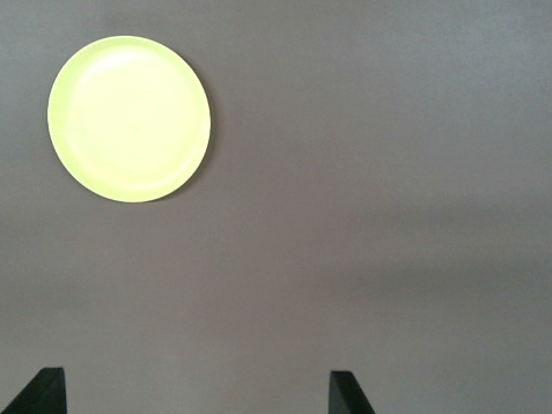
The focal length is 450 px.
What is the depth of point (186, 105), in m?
0.513
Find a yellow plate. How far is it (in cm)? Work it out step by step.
Location: (130, 118)
Edges: (69, 59), (188, 178)
Apparent size = √((188 - 69)² + (178 - 59)²) = 168 px
Real size ≈ 18.6 cm
Depth = focal length · real size / apparent size = 450 · 18.6 / 168 = 49.8 cm
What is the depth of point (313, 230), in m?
0.550
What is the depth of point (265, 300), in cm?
57.3
